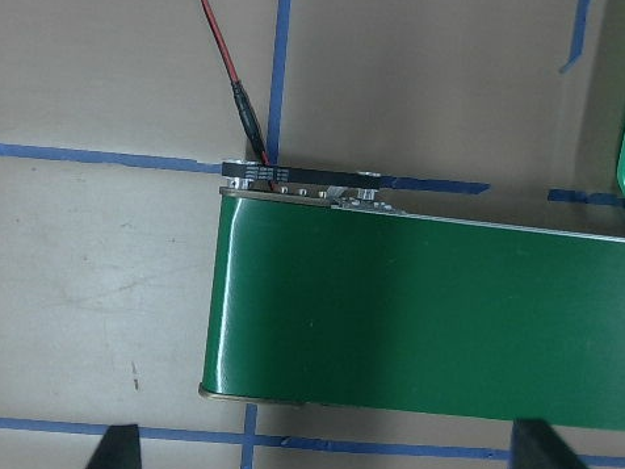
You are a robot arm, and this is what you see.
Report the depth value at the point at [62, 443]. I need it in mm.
Its depth is about 530 mm.

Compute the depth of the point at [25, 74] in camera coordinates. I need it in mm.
About 477 mm.

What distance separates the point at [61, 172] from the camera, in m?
About 0.492 m from the camera.

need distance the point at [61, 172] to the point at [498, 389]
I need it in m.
Close to 0.387 m.

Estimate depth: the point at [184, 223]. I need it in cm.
It's roughly 50.8 cm from the lens.

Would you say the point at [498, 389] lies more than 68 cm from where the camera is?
No.

